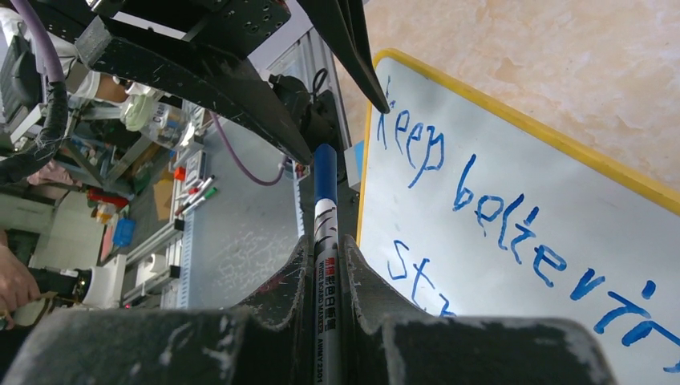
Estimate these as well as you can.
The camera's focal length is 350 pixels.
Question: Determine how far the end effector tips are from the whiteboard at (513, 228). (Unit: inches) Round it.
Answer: That's about 5 in.

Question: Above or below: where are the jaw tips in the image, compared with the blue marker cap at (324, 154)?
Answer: In the image, the jaw tips are below the blue marker cap at (324, 154).

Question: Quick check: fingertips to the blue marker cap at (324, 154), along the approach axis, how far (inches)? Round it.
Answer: Roughly 2 in ahead of the tips.

